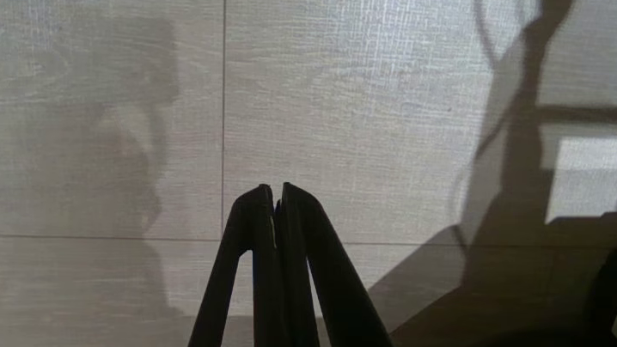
- camera depth of the surface at (394, 247) (mm): 481
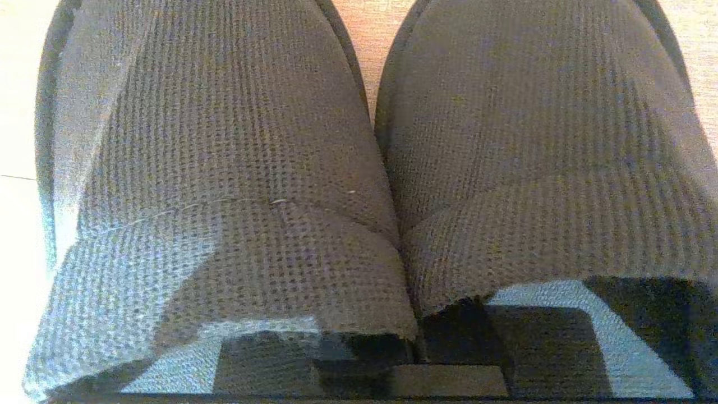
- camera depth of the surface at (366, 31) (mm): 153
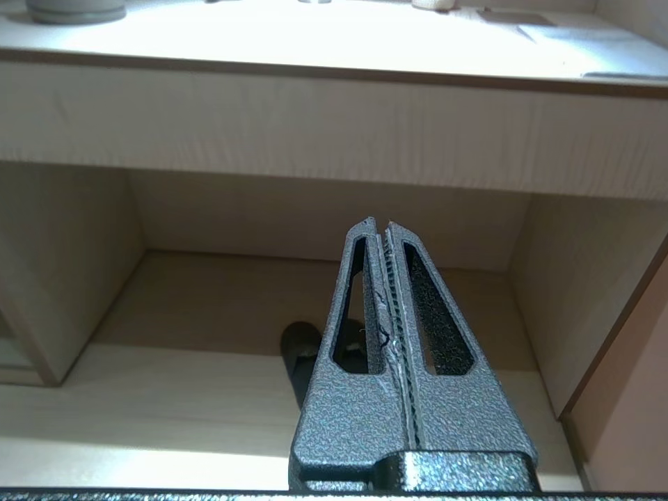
- camera depth of the surface at (406, 211) (mm): 1310
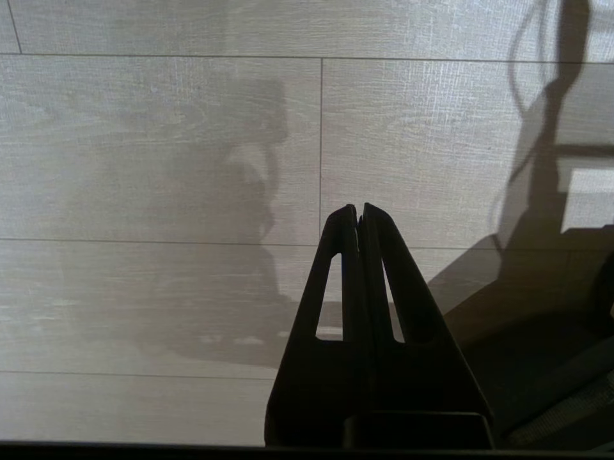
- camera depth of the surface at (299, 115) (mm): 415
